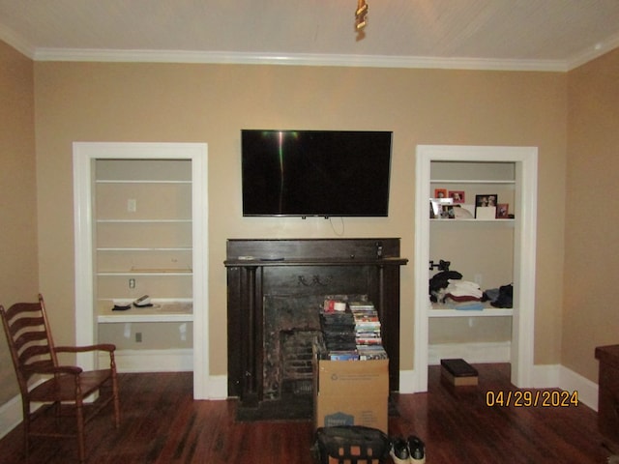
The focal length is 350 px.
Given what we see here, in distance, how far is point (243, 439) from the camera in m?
2.41

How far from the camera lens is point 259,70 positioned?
9.48 feet

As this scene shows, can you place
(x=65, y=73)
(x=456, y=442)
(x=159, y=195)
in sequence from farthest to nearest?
1. (x=159, y=195)
2. (x=65, y=73)
3. (x=456, y=442)

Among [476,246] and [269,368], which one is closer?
[269,368]

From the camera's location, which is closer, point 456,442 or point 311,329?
point 456,442

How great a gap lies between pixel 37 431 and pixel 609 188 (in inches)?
178

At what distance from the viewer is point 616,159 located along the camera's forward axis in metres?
2.62

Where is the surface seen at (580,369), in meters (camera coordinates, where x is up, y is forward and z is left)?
(-1.15, 2.93, -2.27)

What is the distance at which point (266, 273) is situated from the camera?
288 centimetres

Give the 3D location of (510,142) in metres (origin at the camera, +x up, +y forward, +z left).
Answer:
(0.78, 3.04, -1.74)

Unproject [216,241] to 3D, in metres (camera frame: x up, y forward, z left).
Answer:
(-0.08, 2.91, 0.78)

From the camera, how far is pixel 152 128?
286cm

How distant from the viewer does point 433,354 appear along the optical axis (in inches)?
142

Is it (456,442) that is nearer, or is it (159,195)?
(456,442)

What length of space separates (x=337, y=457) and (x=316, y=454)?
1.22 feet

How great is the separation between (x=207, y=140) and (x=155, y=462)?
230 cm

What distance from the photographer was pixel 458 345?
11.9ft

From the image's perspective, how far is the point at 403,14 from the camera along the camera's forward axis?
2.29 meters

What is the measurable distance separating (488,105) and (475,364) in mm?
2528

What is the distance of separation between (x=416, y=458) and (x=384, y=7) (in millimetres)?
2791

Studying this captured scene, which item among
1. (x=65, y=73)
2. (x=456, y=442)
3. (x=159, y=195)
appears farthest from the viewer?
(x=159, y=195)

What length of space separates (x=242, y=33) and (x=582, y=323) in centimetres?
354

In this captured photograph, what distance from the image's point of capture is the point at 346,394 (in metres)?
2.32
